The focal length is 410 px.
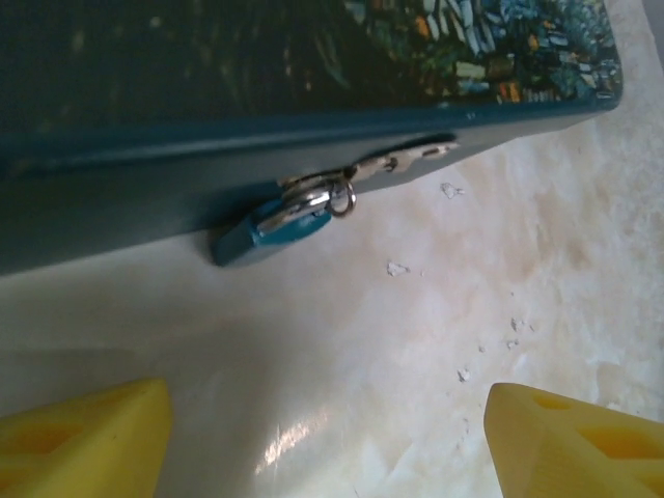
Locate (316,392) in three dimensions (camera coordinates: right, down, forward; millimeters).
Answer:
(-3, 43, 125)

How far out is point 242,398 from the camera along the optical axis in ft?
0.364

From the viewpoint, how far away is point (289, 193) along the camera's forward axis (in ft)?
0.274

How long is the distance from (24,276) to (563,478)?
0.111m

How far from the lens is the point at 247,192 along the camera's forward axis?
7.6cm

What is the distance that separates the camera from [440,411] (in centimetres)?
15.4

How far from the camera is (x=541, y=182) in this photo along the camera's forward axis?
0.231 m

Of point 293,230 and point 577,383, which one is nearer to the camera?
point 293,230

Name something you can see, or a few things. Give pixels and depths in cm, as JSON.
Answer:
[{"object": "starry-night box", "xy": [208, 61], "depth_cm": 3.9}, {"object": "teal-blue padlock", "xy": [272, 230], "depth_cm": 9.0}]

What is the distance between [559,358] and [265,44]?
22.5 cm

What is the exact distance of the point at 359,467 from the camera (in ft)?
0.423

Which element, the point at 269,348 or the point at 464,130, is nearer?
the point at 464,130

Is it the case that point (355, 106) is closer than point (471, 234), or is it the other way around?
point (355, 106)

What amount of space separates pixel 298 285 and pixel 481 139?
0.069 metres

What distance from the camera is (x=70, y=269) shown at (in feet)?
0.305

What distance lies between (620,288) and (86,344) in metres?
0.311

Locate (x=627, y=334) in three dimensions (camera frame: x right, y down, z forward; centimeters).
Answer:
(19.8, 5.4, 26.5)

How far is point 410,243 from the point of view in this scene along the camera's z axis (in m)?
0.160
